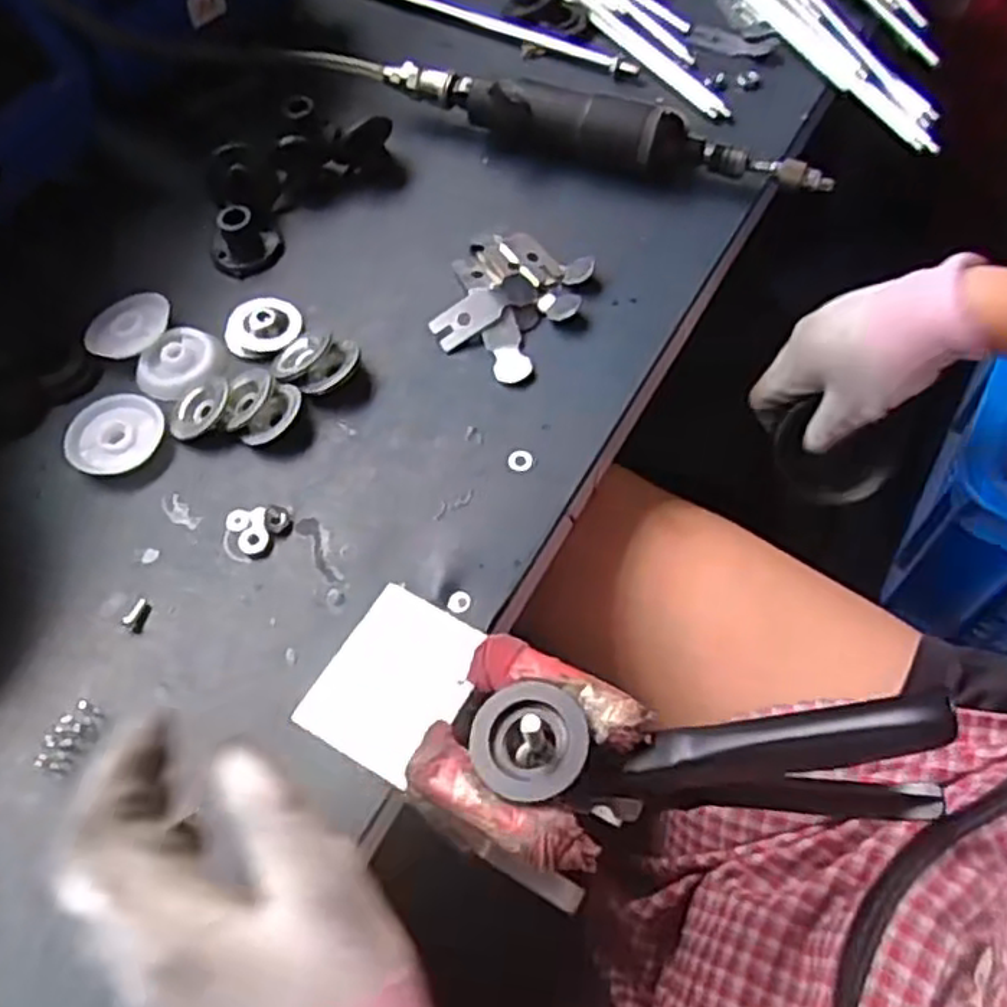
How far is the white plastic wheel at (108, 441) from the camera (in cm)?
46.2
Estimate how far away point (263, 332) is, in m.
0.492
